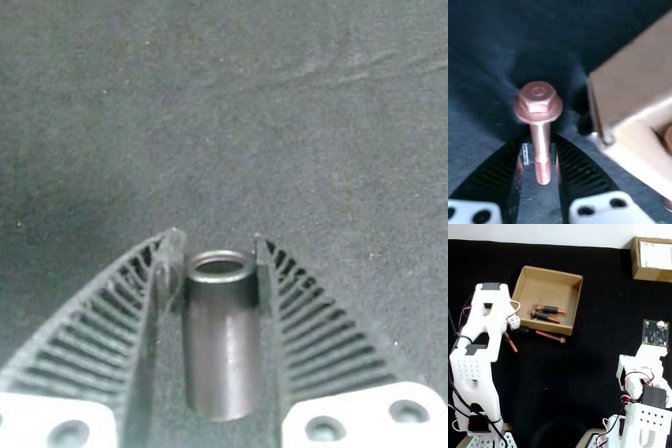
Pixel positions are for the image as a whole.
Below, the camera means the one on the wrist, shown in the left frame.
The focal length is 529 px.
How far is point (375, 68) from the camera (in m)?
0.23
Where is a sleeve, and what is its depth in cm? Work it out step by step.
Position in the image: (217, 330)
Edge pixels: (221, 250), (221, 421)
Apparent size = 421 - 250 = 171 px
Physical size ~ 4.1 cm
Depth = focal length * physical size / apparent size = 529 * 4.1 / 171 = 12.7 cm
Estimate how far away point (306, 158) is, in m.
0.22
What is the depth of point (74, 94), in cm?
22.4
